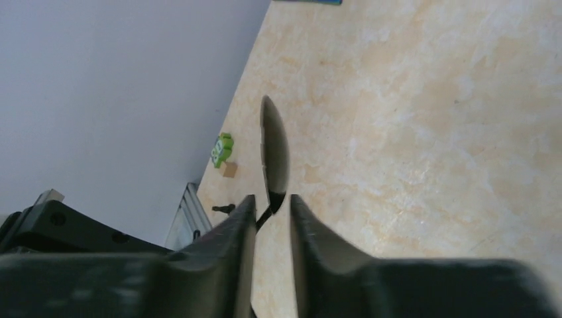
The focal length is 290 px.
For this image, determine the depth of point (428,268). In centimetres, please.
3.3 cm
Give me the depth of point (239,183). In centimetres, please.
56.1 cm
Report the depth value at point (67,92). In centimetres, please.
54.1 cm
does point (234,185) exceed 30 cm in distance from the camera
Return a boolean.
true
